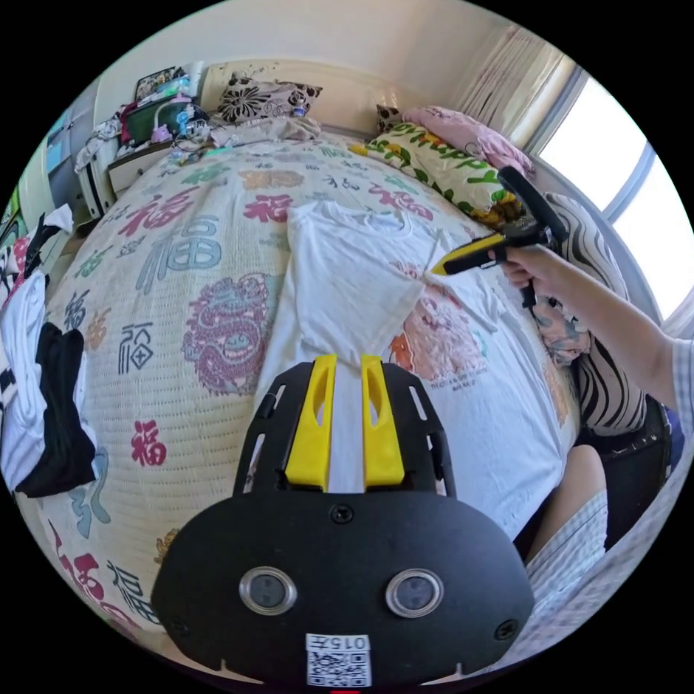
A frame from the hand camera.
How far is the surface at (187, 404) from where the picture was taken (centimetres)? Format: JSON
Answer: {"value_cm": 17.5}
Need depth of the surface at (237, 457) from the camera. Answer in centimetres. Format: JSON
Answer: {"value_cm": 17.0}
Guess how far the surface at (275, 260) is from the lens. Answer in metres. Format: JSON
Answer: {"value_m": 0.292}
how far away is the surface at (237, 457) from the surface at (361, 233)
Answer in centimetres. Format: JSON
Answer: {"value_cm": 41.6}
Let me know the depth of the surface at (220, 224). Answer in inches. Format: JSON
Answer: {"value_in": 11.5}
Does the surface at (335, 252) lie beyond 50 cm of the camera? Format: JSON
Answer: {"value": false}
